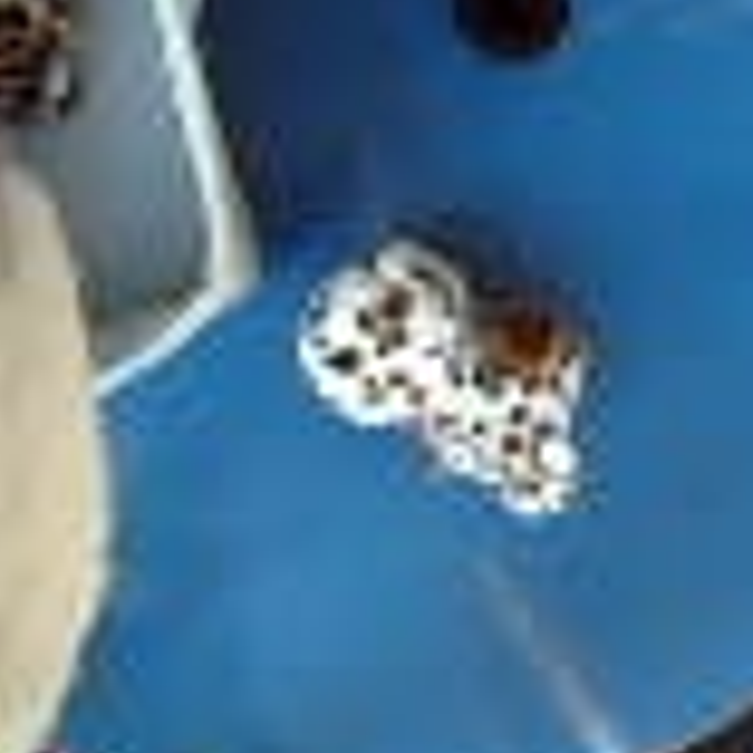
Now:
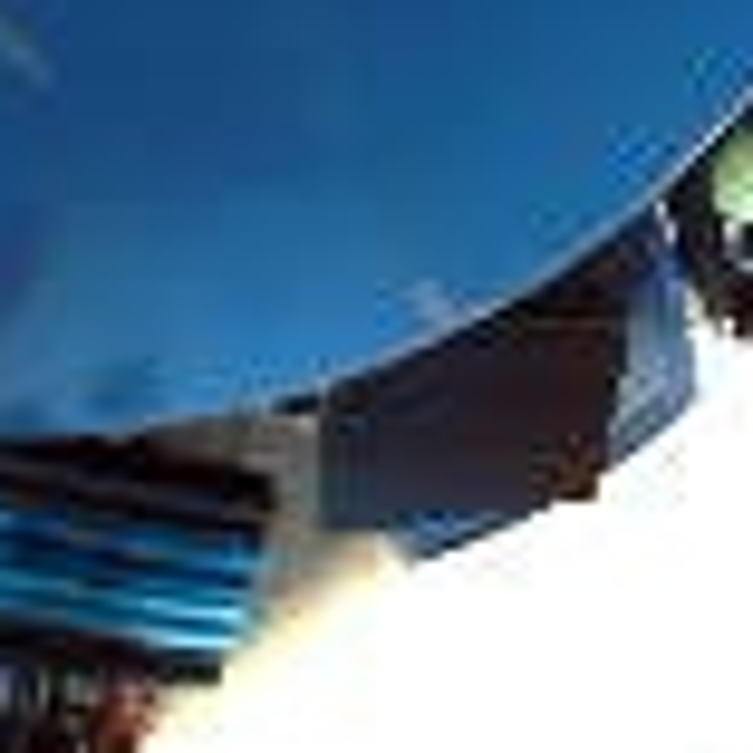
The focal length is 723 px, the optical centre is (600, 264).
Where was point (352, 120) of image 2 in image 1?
[656, 598]
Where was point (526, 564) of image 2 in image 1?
out of view
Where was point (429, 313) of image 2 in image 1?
[692, 730]
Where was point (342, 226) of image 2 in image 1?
[641, 674]
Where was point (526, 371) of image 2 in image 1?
hidden
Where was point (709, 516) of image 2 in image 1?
out of view
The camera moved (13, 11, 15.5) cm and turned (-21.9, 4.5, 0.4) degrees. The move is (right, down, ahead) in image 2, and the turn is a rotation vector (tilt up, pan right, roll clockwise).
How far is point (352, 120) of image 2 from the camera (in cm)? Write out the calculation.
Same point in image 1: (656, 598)
Lens distortion: too large to triangulate
Depth by eye: about 36.5 cm
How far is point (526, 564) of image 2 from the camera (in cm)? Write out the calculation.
Same point in image 1: out of view, so can't triangulate
Depth by eye: about 151.5 cm
